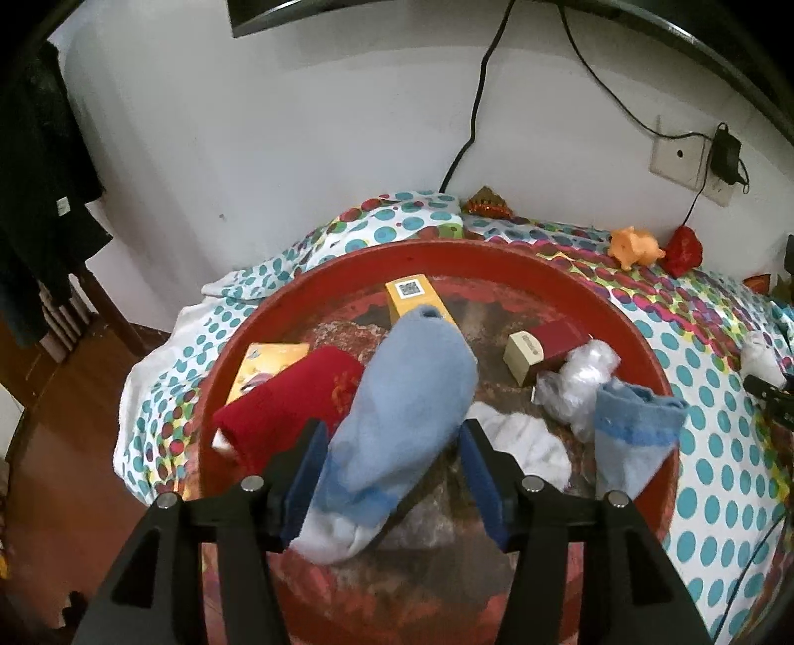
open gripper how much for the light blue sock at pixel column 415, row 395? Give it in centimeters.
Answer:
4.2 centimeters
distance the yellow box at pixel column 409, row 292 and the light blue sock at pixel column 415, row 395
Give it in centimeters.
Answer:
10.4 centimeters
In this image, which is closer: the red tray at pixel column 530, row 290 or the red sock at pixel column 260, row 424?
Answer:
The red sock
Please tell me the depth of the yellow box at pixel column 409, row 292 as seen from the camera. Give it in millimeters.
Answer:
204 millimeters
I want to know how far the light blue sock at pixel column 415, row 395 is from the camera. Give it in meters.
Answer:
0.115 meters
